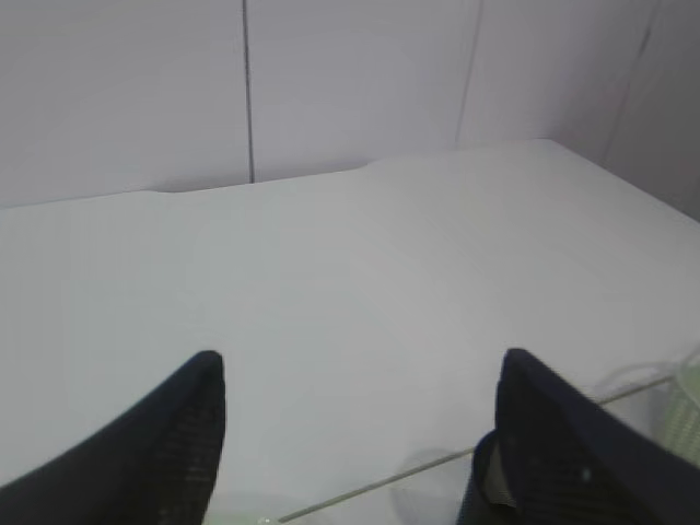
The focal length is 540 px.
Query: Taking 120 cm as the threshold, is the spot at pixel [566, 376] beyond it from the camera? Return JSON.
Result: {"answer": false}
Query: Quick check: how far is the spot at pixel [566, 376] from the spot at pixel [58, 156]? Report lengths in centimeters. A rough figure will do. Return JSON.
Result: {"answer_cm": 64}
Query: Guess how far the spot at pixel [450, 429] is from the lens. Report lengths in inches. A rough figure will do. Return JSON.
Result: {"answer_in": 19}
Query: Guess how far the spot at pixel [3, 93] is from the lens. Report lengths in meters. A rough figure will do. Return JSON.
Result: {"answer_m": 0.61}
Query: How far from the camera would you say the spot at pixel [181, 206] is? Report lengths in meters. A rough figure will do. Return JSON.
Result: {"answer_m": 0.75}
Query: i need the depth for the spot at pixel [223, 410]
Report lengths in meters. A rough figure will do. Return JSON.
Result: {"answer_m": 0.12}
